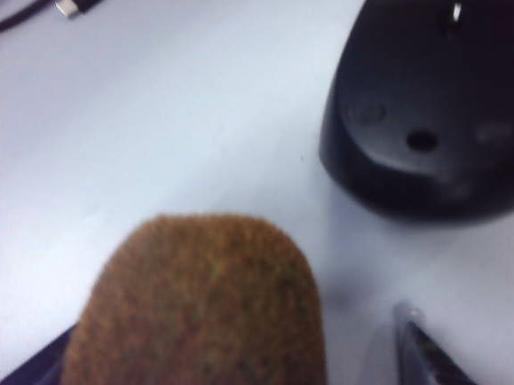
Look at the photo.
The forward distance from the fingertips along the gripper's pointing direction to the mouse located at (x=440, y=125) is 18 mm.
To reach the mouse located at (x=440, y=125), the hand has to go right.
